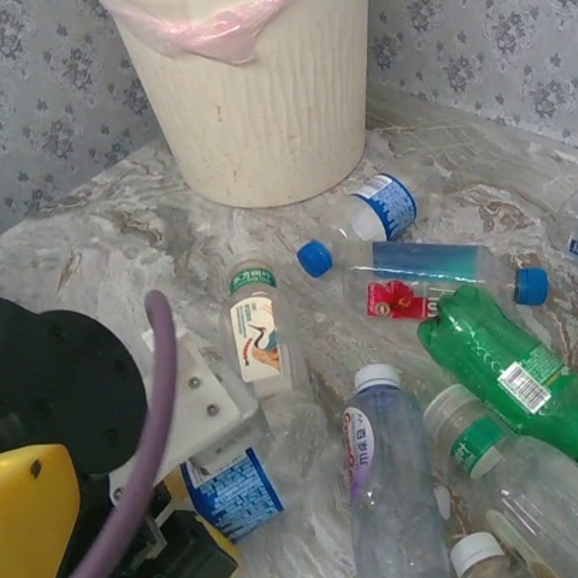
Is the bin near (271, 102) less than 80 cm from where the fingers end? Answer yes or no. Yes.
